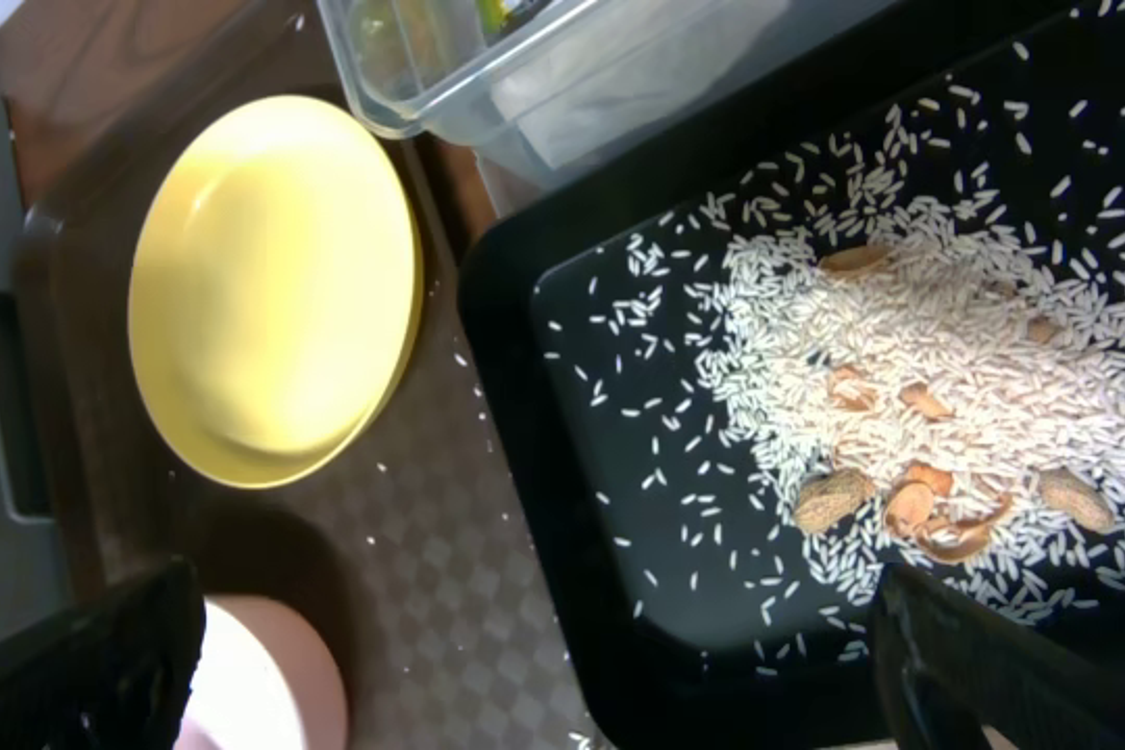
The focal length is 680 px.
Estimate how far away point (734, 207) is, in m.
0.238
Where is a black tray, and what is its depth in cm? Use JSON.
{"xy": [680, 694], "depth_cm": 23.8}
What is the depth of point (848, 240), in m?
0.220
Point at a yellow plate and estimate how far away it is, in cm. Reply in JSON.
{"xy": [276, 278], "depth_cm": 33.2}
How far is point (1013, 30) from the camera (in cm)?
20.2
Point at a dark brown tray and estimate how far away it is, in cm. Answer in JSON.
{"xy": [388, 548], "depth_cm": 29.8}
